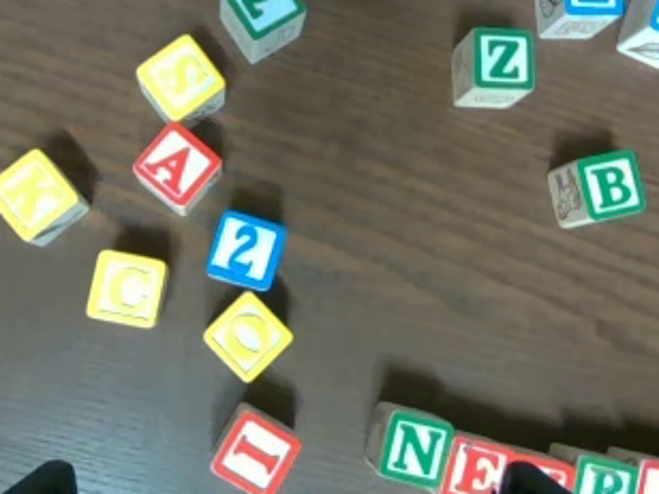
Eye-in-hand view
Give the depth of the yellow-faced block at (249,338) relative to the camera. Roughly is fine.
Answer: 31cm
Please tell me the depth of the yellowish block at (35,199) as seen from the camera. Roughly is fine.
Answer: 30cm
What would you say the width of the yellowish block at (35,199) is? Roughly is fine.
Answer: 3cm
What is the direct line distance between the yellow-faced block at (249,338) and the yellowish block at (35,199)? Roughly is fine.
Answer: 11cm
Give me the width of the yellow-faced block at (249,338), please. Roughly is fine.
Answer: 3cm
